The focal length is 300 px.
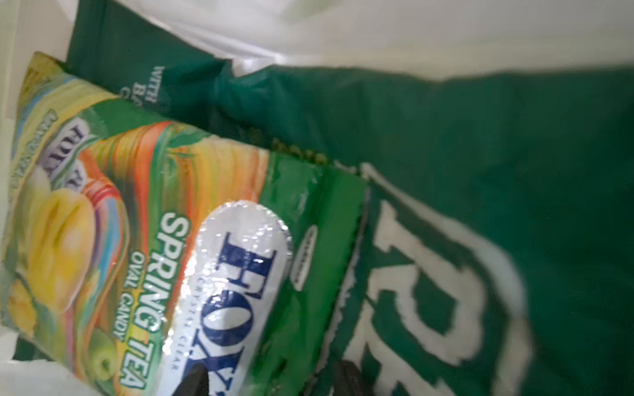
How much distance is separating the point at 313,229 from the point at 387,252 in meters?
0.02

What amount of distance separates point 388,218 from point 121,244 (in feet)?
0.30

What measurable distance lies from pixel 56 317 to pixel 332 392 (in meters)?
0.11

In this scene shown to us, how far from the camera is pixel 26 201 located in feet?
0.36

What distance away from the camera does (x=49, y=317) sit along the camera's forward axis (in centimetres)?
10.5

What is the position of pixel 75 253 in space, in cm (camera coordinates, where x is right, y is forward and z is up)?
(-9.3, 10.2, -2.0)

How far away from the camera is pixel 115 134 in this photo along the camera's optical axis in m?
0.10

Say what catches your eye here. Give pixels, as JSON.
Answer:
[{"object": "dark green REAL crisp bag", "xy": [506, 197]}]

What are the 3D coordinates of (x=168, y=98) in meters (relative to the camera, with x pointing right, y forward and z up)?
(-0.064, 0.121, 0.040)

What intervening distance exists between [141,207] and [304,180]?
5.8 centimetres

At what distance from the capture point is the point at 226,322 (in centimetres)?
9.2

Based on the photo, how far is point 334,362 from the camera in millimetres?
90

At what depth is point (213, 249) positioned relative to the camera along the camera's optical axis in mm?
93

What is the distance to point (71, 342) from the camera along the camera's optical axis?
4.01 inches

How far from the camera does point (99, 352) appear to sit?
9.8cm
